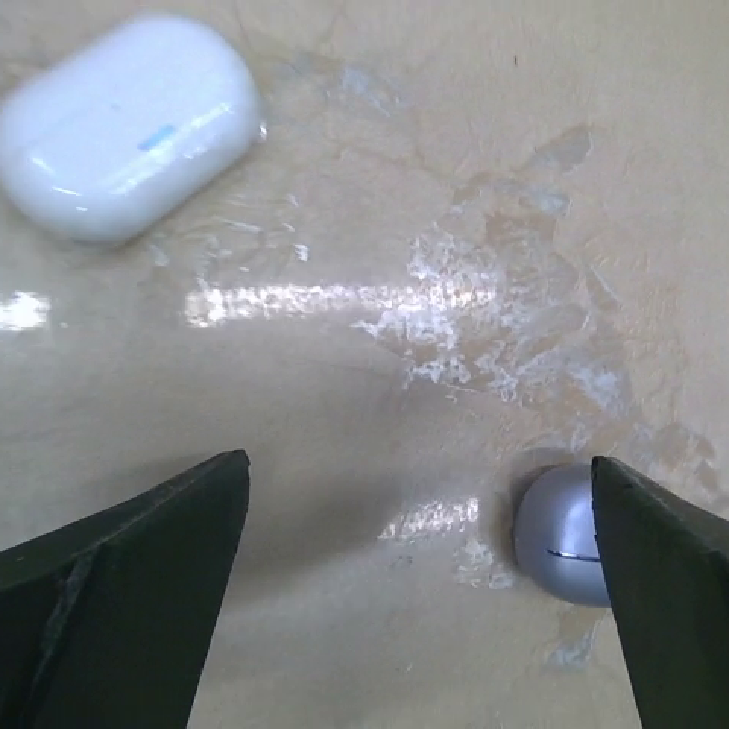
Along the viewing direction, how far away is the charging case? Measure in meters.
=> 0.139
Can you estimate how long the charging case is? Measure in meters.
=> 0.066
